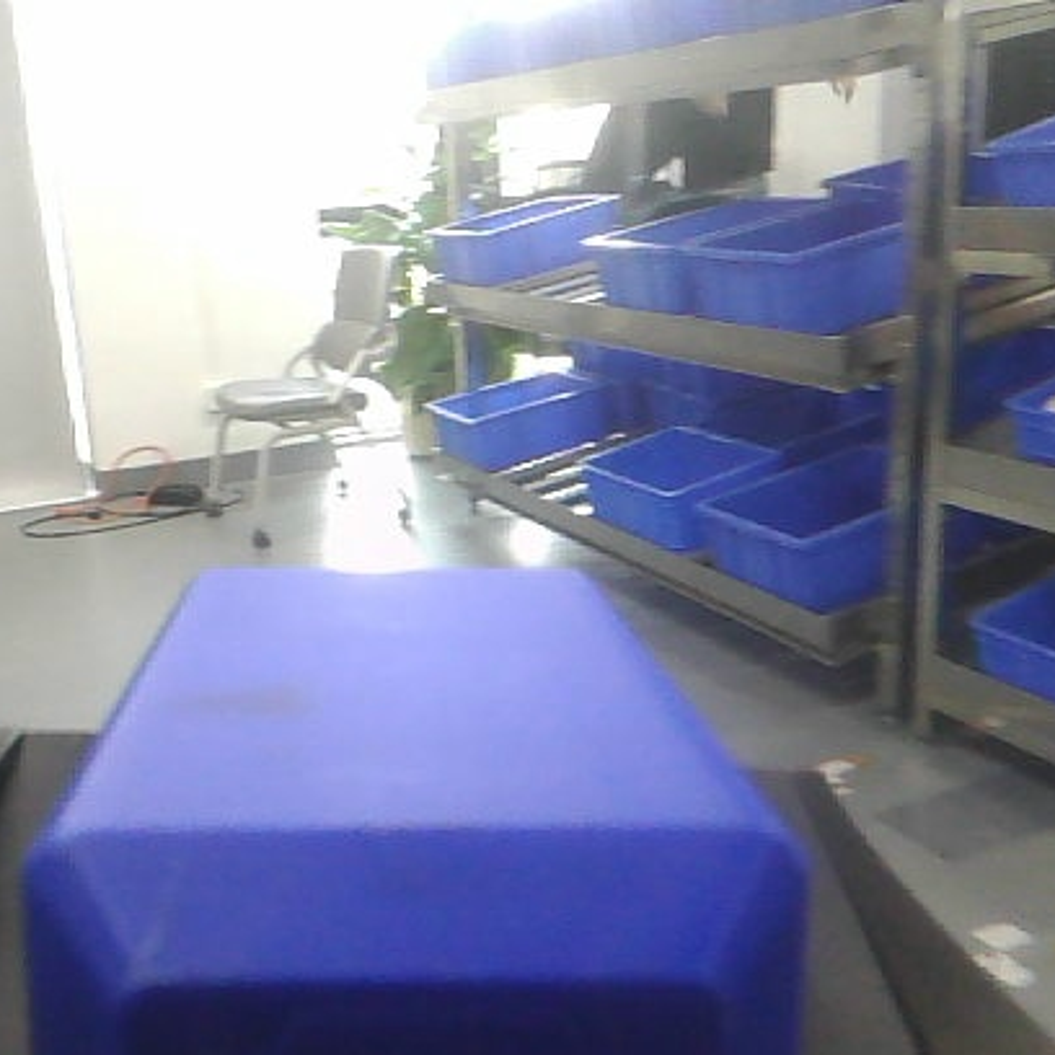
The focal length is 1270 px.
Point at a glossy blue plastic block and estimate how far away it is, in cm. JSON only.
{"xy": [407, 883], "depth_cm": 6.9}
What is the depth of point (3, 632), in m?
3.194
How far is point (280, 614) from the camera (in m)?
0.104
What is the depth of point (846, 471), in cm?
267.9
